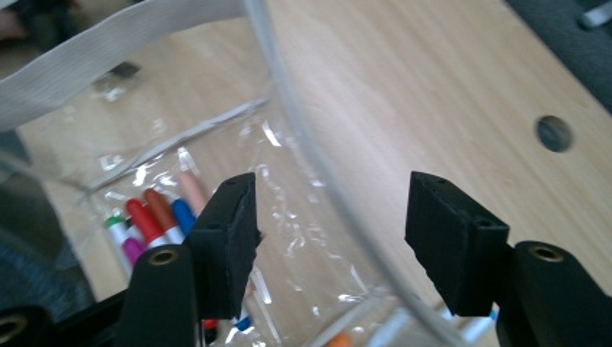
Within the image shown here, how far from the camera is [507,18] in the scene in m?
0.424

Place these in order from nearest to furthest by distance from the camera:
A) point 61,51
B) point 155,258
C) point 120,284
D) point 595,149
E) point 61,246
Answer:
point 155,258
point 61,51
point 120,284
point 61,246
point 595,149

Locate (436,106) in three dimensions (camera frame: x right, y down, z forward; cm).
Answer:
(15.7, -8.0, 37.4)

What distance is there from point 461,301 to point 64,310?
1.239 ft

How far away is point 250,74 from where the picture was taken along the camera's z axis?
1.189ft

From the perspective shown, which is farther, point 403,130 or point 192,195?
point 403,130

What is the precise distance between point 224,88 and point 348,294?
0.256 meters

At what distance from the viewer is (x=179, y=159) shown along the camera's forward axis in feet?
1.062

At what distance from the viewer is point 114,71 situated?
34.5 centimetres

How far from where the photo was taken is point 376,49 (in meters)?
0.387

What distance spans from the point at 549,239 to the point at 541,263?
36.0 centimetres

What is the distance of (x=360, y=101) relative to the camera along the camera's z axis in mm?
365

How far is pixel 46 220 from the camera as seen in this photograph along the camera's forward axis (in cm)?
34.4

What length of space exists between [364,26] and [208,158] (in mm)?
253

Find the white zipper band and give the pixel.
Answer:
(108, 60)

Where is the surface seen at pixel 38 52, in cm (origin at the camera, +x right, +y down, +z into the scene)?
(-29.7, -13.4, 34.7)

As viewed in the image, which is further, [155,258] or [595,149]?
[595,149]

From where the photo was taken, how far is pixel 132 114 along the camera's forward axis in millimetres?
334
